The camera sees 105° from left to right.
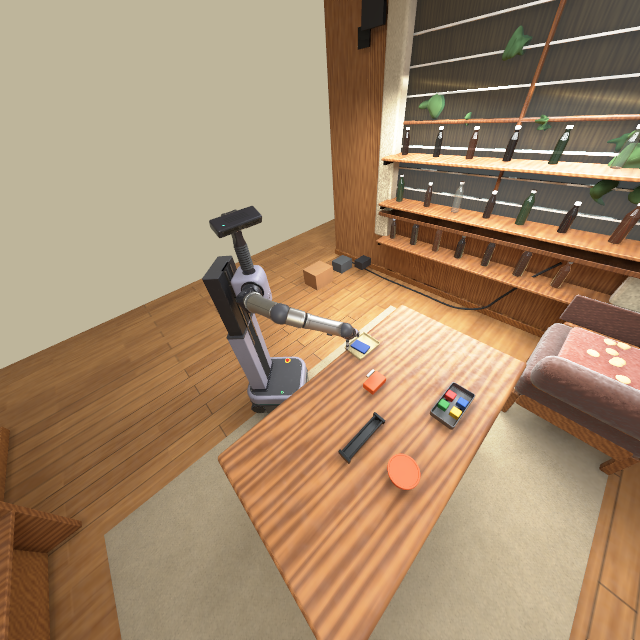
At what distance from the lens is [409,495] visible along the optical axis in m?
0.83

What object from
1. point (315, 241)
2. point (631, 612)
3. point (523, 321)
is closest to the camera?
point (631, 612)

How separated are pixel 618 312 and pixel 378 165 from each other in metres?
2.31

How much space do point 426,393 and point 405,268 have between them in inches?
88.47

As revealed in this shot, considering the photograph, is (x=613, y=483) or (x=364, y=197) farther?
(x=364, y=197)

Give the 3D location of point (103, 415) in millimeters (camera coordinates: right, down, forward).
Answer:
(-1853, 818, 2094)

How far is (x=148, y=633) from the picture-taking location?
118.1cm

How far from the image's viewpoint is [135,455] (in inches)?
71.65

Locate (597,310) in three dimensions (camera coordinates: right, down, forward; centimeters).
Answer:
(186.1, -6.4, 164.0)

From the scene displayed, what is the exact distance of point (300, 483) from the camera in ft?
2.91

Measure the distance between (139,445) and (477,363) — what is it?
2.38 metres

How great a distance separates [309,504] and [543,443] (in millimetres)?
1727

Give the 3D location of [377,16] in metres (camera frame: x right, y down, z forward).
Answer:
(0.457, -2.410, 1.942)

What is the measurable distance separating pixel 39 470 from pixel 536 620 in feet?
10.29

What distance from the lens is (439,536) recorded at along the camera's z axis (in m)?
1.34

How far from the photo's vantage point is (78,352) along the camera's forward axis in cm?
270.6

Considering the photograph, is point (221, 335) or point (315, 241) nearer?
point (221, 335)

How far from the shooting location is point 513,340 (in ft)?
7.51

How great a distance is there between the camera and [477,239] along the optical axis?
2.28m

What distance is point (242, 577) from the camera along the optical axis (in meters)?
1.29

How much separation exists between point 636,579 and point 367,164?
3.48 metres

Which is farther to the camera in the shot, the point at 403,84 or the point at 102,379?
the point at 102,379

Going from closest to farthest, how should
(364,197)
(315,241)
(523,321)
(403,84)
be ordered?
1. (403,84)
2. (523,321)
3. (364,197)
4. (315,241)
